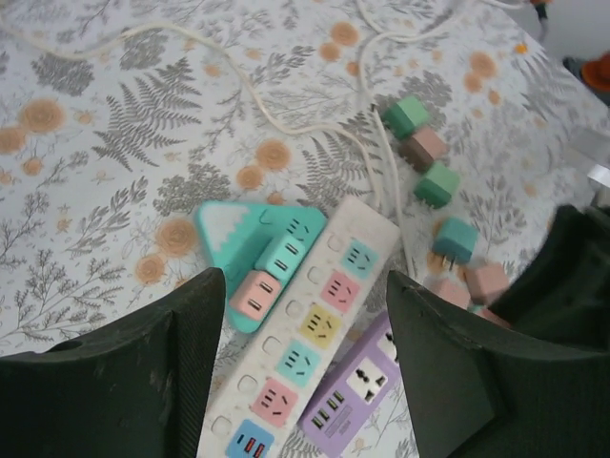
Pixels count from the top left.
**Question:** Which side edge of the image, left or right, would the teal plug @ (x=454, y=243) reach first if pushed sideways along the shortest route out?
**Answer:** right

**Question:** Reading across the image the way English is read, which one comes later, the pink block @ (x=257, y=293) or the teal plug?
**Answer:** the teal plug

